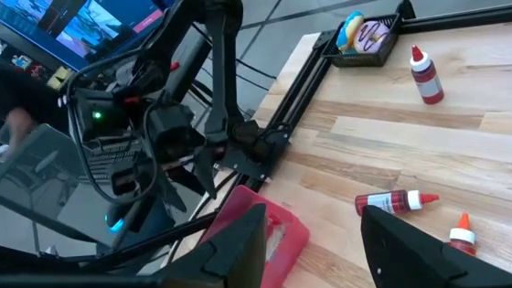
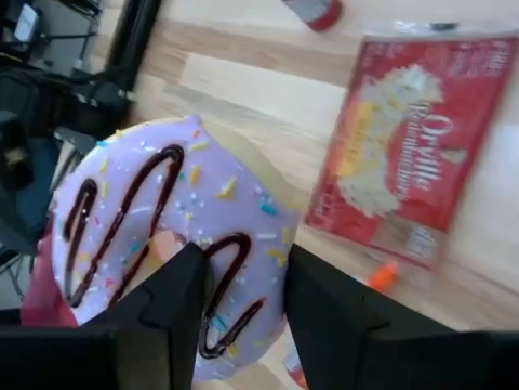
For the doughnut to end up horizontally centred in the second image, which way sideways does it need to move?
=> right
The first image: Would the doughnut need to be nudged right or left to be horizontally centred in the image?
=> left
